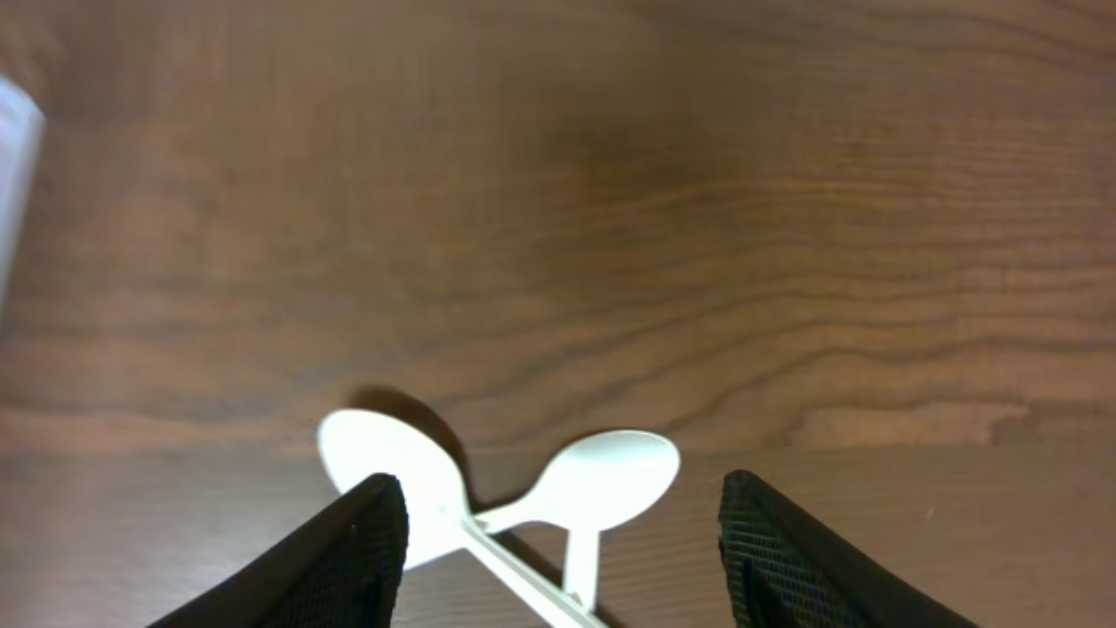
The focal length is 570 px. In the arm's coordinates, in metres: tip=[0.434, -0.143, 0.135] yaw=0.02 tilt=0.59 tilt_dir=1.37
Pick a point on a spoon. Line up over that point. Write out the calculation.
Spoon: at (361, 435)
Going straight down, the gripper lands at: (504, 445)
Offset right in the image ≈ -0.057 m
Offset up in the image ≈ 0.004 m
Image right, in the arm's axes = (cos(yaw), sin(yaw)) = (cos(0.02), sin(0.02)) = (1.000, 0.020)
Image up, in the arm's axes = (-sin(yaw), cos(yaw)) = (-0.020, 1.000)
Move = offset right * image right + offset up * image up = -0.057 * (1.000, 0.020) + 0.004 * (-0.020, 1.000) = (-0.057, 0.003) m
New position = tip + move = (0.434, -0.143) + (-0.057, 0.003) = (0.377, -0.140) m
Length of the move = sqrt((-0.057)^2 + 0.003^2) = 0.057 m
Lined up to begin with (within 0.02 m)? 0.057 >= 0.02, so no
